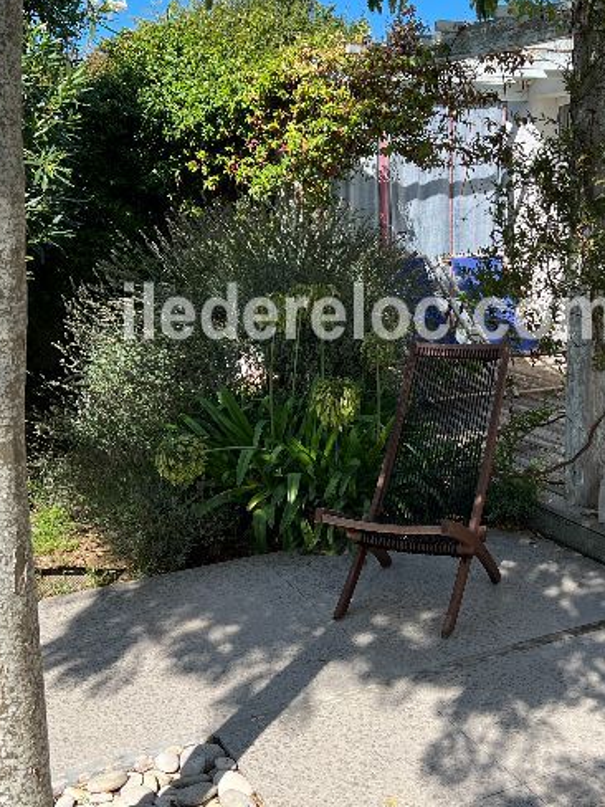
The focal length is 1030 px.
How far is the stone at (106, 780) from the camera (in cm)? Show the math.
Edges: (86, 787), (128, 778)
Physical size ≈ 12.9 cm
Size in pixels = √((128 − 86)² + (787 − 778)²) = 43 px
Depth = focal length × physical size / size in pixels = 1030 × 12.9 / 43 = 309.0 cm
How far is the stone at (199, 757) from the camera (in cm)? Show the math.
Edges: (180, 761), (223, 755)
Physical size ≈ 14.0 cm
Size in pixels = √((223 − 180)² + (761 − 755)²) = 43 px
Depth = focal length × physical size / size in pixels = 1030 × 14.0 / 43 = 335.3 cm
